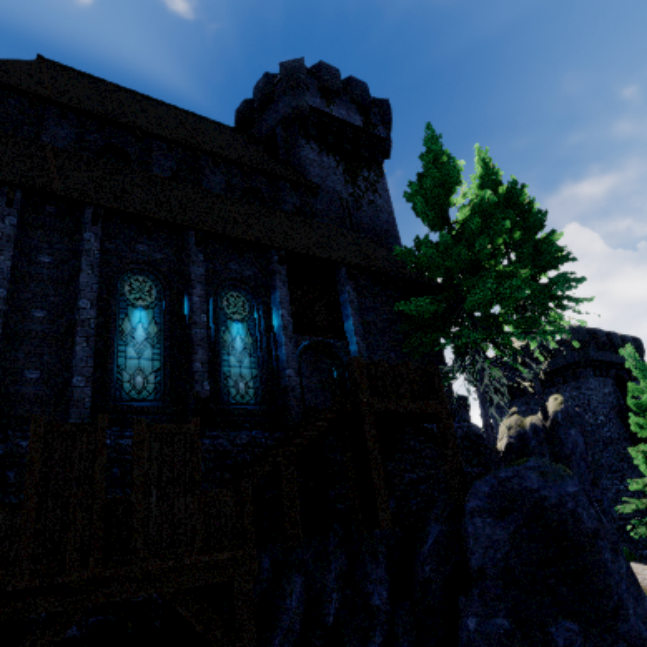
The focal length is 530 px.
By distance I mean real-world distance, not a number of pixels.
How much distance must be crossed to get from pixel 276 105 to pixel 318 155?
13.7ft

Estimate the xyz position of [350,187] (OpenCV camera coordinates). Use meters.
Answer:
(1.41, -7.26, 27.35)

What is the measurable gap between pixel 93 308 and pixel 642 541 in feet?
131

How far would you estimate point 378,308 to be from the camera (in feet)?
67.0

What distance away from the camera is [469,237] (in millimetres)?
18313

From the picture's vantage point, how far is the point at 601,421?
4205 centimetres

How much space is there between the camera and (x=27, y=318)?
12.5 metres

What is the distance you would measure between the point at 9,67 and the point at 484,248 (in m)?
18.5

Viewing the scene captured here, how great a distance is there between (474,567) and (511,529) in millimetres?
1291

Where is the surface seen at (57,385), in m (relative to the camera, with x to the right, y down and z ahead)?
(-6.18, 1.37, 12.45)

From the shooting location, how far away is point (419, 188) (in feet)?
63.9

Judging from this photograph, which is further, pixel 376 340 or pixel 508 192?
pixel 508 192

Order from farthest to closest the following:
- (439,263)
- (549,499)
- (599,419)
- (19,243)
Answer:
(599,419), (439,263), (549,499), (19,243)

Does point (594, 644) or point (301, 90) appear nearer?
point (594, 644)

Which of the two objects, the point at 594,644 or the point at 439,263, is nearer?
the point at 594,644

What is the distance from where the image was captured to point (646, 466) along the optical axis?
26418mm

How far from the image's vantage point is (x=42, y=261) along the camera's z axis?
43.2 ft

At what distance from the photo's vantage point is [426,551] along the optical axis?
47.6 ft

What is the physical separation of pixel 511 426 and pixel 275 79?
2180cm

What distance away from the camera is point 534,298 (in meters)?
22.6

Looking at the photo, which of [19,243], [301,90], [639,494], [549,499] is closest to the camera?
[19,243]

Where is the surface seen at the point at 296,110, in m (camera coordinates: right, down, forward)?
(-1.37, -11.17, 26.63)

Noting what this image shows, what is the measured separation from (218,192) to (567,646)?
18.0 meters
